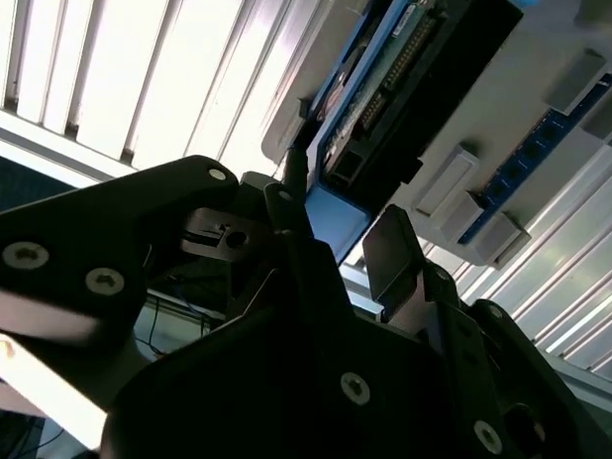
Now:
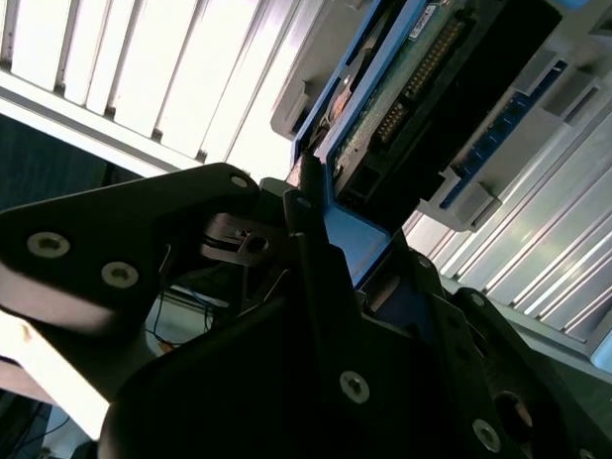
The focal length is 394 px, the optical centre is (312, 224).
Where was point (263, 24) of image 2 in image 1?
[249, 25]
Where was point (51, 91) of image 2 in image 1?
[2, 108]
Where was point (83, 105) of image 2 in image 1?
[40, 123]
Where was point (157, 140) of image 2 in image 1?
[128, 162]
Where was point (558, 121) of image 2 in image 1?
[598, 143]
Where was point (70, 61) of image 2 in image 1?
[21, 72]
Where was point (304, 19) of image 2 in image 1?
[298, 21]
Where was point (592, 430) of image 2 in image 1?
on the gripper
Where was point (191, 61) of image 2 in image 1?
[165, 72]
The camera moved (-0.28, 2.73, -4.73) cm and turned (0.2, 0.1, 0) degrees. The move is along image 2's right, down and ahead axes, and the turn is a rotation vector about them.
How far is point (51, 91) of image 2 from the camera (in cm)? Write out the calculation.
Match in image 1: (2, 108)
Lens distortion: small
With the camera's turn undone = (2, 108) rotated by (-0.2, -0.1, 0) degrees = (1, 109)
Shift in x = 1 - 51 = -50 px
Pixels from centre = 1 - 312 = -311 px
Depth = (focal length * move right - pixels from centre * move ahead) / shift = (394 * (-0.28) - (-311) * (-4.73)) / (-50) = (-110.32 - 1471.03) / (-50) = -1581.35 / (-50) = 31.6 cm
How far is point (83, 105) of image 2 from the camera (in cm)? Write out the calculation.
Match in image 1: (40, 123)
Lens distortion: small
With the camera's turn undone = (40, 123) rotated by (-0.2, -0.1, 0) degrees = (39, 124)
Shift in x = 39 - 83 = -44 px
Pixels from centre = 39 - 312 = -273 px
Depth = (focal length * move right - pixels from centre * move ahead) / shift = (394 * (-0.28) - (-273) * (-4.73)) / (-44) = (-110.32 - 1291.29) / (-44) = -1401.61 / (-44) = 31.9 cm
